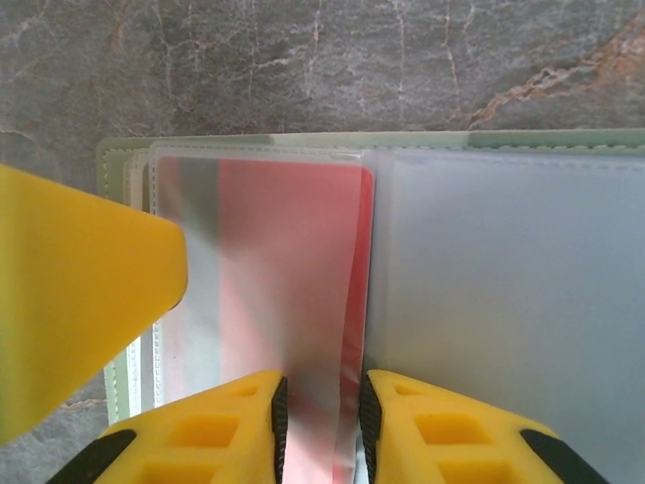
What depth does the camera see the point at column 120, row 406 at, in metres? Number only. 0.122
What depth does the camera see the point at column 394, row 322 at, in metres? Number only. 0.083
What depth does the camera see the point at column 427, row 79 at, in metres? Number only. 0.081
What depth does the camera see the point at column 272, row 315 at, in metres? Number only. 0.090
What depth does the camera see the point at column 314, row 84 at, in metres? Number only. 0.090
What depth does the camera see the point at column 500, row 413 at, in metres? Number only. 0.068
Give the depth of the point at column 348, row 167 relative to the camera. Report lengths in metres. Number only. 0.080
